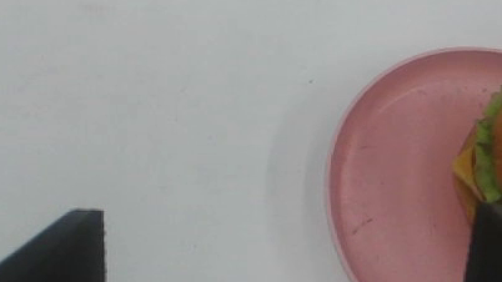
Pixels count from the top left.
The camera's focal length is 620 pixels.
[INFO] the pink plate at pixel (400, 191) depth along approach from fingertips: 0.251 meters
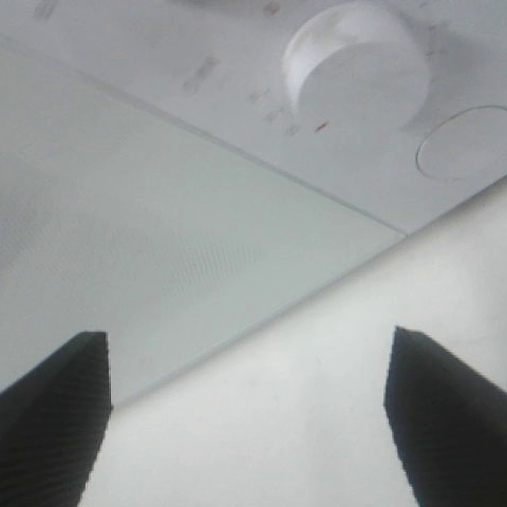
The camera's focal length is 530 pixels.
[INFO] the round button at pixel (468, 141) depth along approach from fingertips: 0.078 meters
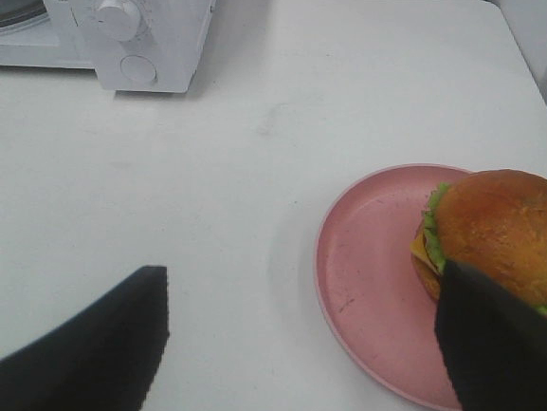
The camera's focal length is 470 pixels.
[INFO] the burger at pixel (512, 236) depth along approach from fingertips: 0.169 meters
